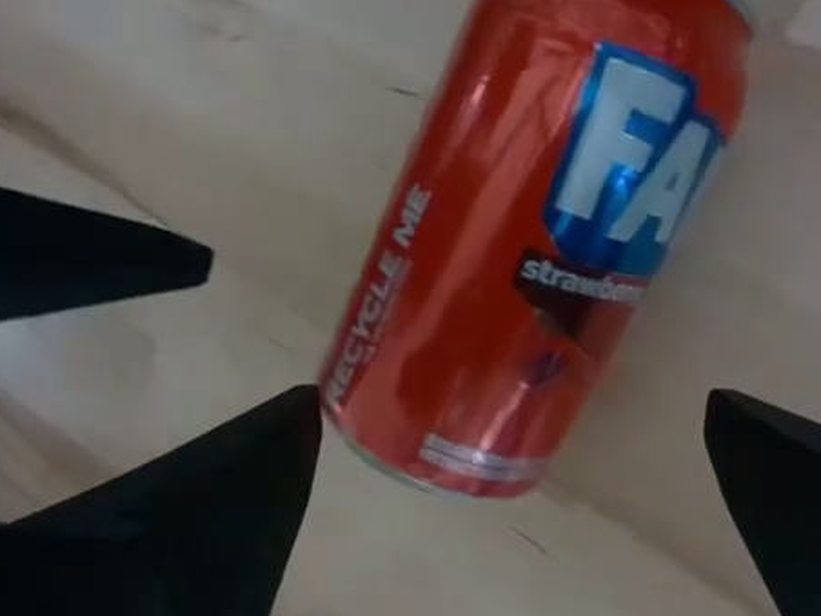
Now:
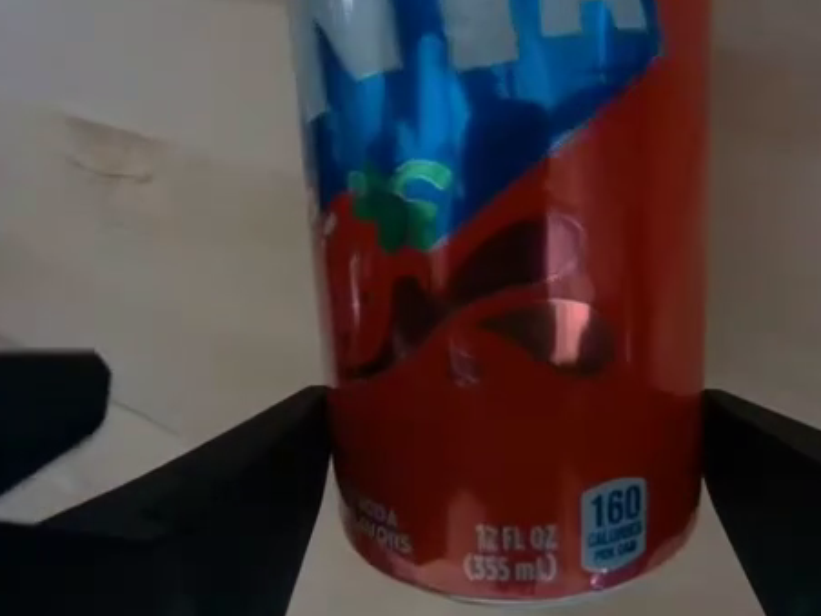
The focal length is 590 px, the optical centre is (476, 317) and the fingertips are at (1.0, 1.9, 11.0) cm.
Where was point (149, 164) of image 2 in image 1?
[243, 25]
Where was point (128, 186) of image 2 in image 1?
[220, 41]
